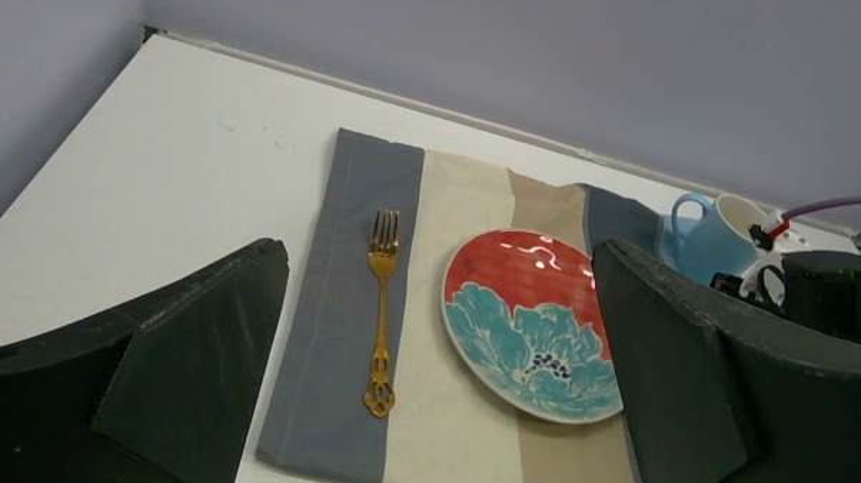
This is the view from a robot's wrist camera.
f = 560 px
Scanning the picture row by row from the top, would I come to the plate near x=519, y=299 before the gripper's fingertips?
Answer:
No
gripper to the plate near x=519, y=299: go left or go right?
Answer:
Right
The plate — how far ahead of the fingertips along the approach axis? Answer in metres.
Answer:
Approximately 0.188 meters
